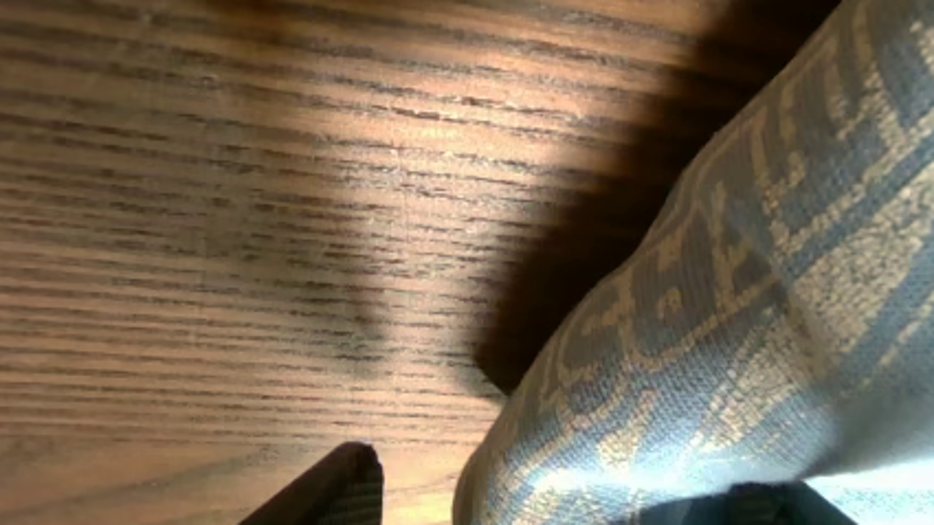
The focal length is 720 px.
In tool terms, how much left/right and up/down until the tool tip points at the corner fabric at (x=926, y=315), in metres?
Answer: 0.039 right and 0.031 up
